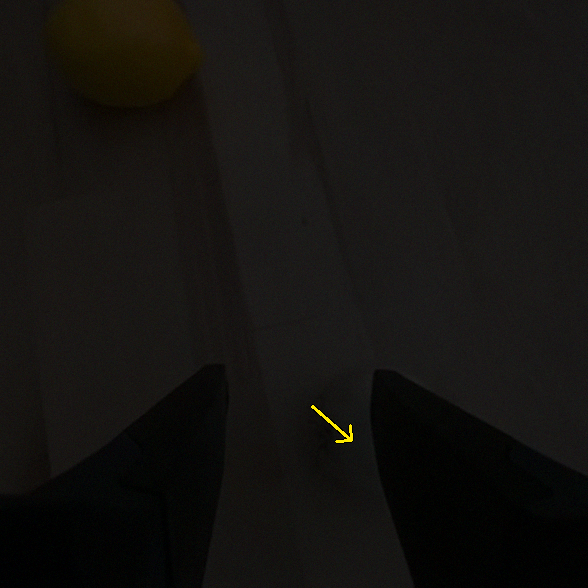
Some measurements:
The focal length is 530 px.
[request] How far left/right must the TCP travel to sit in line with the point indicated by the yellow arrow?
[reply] Right: 2.9 cm.
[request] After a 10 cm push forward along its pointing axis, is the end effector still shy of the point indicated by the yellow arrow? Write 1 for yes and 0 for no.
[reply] 0
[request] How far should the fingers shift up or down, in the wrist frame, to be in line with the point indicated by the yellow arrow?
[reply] Down: 7.4 cm.
